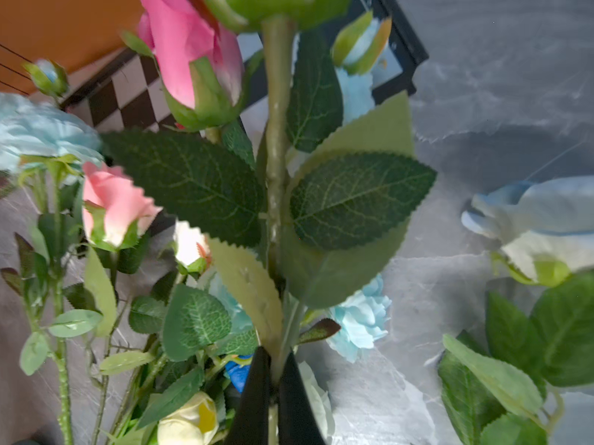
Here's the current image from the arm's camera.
Question: Estimate the distance from the camera to the point at (147, 387). [m] Leave out the unit.
Answer: 0.202

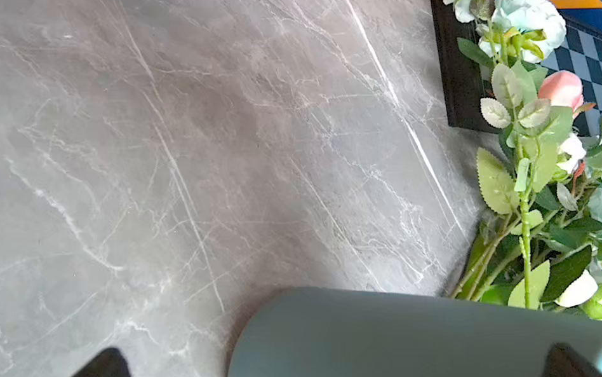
Question: Estimate the distance from the camera to the point at (16, 13). [m] Leave out the unit.
Answer: 0.262

